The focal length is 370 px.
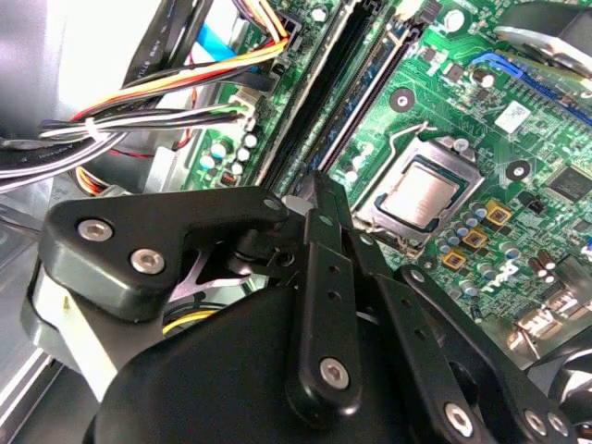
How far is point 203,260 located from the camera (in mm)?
105

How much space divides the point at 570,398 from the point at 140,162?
0.273 m

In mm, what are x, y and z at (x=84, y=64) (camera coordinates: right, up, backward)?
(-115, 84, -198)

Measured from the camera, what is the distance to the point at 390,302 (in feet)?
0.304

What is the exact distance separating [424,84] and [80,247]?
161 millimetres

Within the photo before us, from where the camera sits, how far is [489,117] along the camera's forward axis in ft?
0.587

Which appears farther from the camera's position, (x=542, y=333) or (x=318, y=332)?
(x=542, y=333)

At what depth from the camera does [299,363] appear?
6.4 centimetres

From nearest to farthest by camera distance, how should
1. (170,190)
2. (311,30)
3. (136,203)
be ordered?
(136,203), (311,30), (170,190)

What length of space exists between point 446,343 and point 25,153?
163 mm

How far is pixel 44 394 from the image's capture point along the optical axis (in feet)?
0.663

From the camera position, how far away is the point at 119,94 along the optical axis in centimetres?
13.5

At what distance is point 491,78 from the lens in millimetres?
159

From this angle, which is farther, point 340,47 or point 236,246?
point 340,47

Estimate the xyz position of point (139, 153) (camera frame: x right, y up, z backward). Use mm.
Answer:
(-93, 40, -219)

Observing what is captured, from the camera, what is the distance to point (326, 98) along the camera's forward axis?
0.178 meters

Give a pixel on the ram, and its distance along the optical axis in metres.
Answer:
[370,97], 0.176 metres

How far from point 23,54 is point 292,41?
154 millimetres
